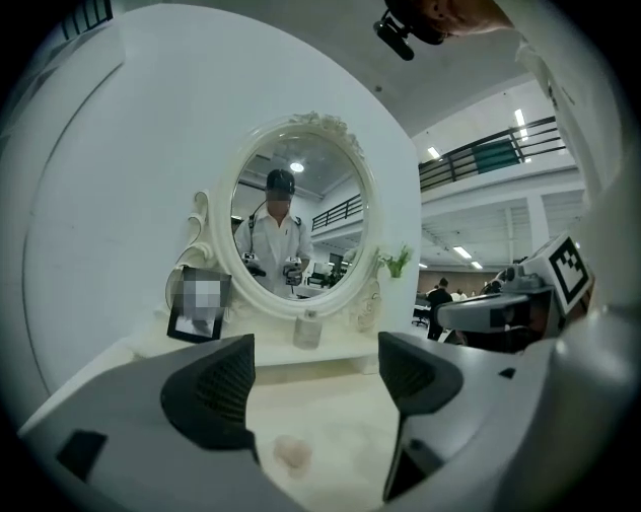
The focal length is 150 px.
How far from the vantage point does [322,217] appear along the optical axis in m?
0.500

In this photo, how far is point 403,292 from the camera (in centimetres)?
66.8

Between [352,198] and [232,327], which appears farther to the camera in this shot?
[352,198]

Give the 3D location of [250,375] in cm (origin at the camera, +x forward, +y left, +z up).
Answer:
(6.8, 4.0, -6.7)

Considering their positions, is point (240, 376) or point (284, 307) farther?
point (284, 307)

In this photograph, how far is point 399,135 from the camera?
755 mm

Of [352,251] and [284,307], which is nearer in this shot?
[284,307]

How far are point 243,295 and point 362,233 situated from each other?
0.444 metres

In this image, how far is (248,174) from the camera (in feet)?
1.251

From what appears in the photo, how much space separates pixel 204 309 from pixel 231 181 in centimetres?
30.8

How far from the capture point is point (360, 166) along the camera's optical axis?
0.528 m

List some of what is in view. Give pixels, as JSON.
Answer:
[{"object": "puff", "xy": [293, 453]}]

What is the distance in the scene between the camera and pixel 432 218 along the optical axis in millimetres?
2493

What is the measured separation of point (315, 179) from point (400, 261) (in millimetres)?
389

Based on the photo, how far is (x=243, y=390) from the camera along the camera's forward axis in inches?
2.32

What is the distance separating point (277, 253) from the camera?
0.428m

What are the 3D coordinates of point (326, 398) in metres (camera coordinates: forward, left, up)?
(0.262, -0.013, -0.317)

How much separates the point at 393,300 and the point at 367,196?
1.487 feet
